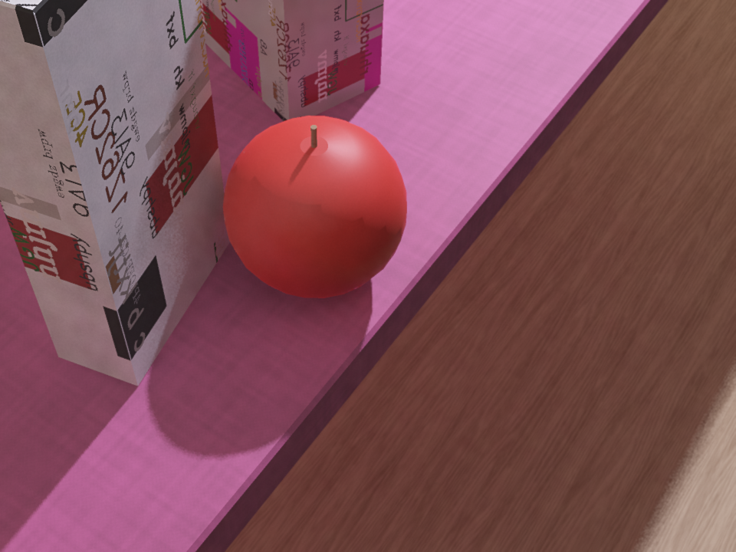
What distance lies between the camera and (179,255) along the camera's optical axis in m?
0.421

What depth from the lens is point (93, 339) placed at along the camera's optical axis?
0.405 metres

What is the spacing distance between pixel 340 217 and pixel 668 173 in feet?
4.378

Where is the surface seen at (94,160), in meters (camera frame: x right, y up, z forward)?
(-0.088, 0.037, 0.332)

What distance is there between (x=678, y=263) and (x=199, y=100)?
1.243m

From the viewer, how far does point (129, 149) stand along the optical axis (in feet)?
1.154

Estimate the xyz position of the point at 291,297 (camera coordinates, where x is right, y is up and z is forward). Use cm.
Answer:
(-3.4, -0.9, 45.3)

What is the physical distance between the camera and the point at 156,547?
379 mm

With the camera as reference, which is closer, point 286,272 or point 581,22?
point 286,272

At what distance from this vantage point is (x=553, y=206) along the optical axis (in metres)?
1.584

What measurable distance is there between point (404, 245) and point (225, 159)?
102mm

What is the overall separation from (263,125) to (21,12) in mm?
247

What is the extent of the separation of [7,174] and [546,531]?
102.6cm

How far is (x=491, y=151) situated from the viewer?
51.3cm

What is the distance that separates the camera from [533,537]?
1.241 meters

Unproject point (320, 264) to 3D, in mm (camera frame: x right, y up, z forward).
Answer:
(-19, 5, 408)

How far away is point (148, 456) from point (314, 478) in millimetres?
901

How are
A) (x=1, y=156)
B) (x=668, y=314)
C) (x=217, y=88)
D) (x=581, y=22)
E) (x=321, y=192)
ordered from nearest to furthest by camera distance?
(x=1, y=156) → (x=321, y=192) → (x=217, y=88) → (x=581, y=22) → (x=668, y=314)

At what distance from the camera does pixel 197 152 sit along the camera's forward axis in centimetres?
40.6

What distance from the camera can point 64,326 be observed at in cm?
40.6

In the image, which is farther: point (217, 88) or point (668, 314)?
point (668, 314)

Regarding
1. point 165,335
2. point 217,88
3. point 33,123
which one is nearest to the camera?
point 33,123

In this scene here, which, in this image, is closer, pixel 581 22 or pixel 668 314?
pixel 581 22
